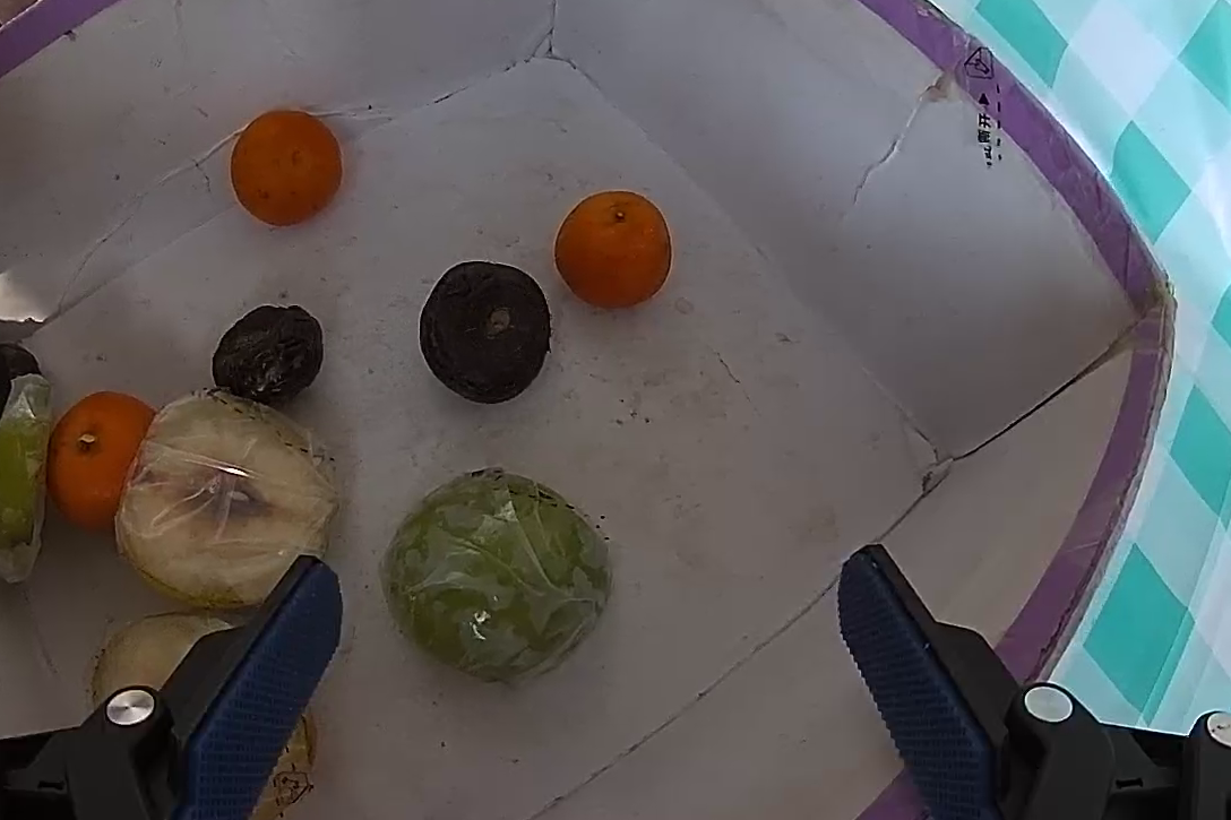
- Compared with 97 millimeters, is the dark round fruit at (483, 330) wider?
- nope
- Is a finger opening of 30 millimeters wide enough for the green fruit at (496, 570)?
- nope
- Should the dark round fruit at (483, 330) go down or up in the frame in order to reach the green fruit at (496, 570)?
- down
